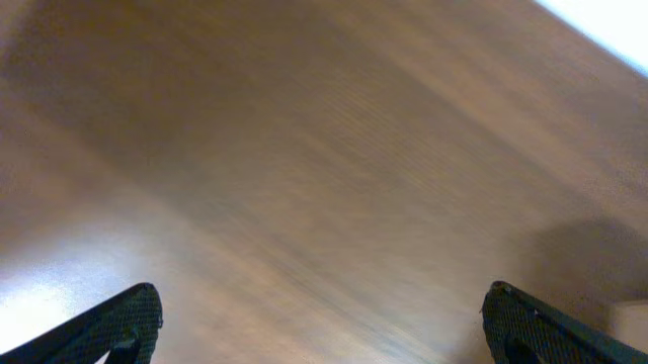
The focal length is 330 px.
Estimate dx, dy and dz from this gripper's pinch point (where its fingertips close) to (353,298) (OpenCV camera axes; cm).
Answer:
(3.2, 9.7, 27.5)

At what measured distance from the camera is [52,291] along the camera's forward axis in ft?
1.22

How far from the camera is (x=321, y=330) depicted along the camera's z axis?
0.37m

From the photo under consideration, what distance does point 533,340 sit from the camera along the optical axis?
7.4cm

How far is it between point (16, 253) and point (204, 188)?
0.23 m

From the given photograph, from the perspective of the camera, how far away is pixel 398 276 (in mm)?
370

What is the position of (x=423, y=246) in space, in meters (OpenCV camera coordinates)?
(0.109, 0.071, 0.369)

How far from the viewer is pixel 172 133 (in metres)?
0.37

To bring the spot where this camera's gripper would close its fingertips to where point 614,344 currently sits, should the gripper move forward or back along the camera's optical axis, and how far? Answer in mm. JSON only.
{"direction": "back", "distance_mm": 34}

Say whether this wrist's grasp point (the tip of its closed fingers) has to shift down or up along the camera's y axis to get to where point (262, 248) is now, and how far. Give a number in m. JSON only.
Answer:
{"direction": "down", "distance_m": 0.039}

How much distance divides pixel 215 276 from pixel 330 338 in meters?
0.15

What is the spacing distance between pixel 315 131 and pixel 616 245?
363mm

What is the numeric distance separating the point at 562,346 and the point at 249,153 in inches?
13.27

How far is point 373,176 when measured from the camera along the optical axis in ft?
1.21

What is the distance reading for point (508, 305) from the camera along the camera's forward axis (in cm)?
8.3

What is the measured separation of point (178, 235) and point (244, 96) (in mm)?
173

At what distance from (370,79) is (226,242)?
24.3 cm

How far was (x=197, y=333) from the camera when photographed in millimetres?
372

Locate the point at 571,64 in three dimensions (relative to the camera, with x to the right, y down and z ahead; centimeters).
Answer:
(27.5, -13.4, 36.5)

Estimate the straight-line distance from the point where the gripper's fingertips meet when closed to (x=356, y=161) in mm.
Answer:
280

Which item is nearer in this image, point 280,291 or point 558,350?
point 558,350

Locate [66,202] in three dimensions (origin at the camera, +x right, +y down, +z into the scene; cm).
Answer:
(-29.5, 2.2, 36.9)

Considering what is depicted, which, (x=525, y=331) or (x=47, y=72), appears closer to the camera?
(x=525, y=331)

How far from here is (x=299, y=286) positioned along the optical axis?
0.37 metres

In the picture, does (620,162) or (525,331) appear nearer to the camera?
(525,331)
